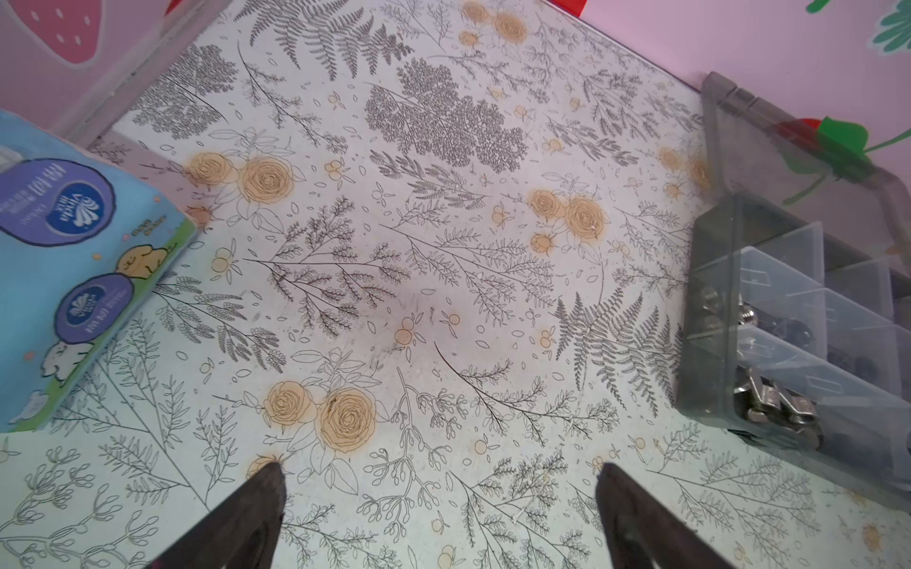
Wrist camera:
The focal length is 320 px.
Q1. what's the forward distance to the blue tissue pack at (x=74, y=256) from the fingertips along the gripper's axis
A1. 9.4 cm

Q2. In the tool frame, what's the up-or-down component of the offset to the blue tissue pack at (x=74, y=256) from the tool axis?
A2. 3.4 cm up

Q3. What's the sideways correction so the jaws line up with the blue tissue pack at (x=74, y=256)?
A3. 18.4 cm to the left

